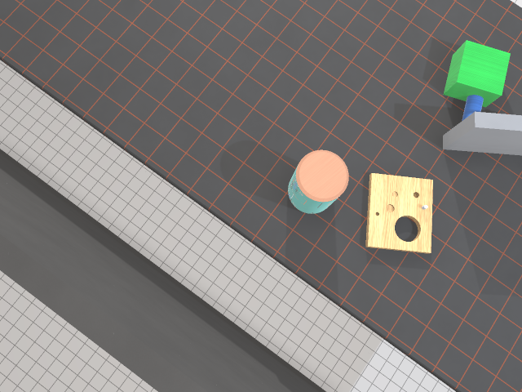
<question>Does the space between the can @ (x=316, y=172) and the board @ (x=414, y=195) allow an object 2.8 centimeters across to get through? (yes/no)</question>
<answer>yes</answer>
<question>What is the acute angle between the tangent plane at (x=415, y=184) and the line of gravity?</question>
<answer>90 deg</answer>
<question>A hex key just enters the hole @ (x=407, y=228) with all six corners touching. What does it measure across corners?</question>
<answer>4.2 centimeters</answer>
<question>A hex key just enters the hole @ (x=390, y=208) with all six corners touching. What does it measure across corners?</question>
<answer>1.3 centimeters</answer>
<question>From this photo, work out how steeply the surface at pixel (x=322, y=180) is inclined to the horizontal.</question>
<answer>0 deg</answer>
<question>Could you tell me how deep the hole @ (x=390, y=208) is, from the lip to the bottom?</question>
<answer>0.4 centimeters</answer>
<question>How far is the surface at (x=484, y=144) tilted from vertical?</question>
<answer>0 deg</answer>
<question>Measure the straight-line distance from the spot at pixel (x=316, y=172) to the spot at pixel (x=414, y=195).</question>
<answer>20.9 centimeters</answer>
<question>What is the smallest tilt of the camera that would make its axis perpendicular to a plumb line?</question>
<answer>78 deg</answer>
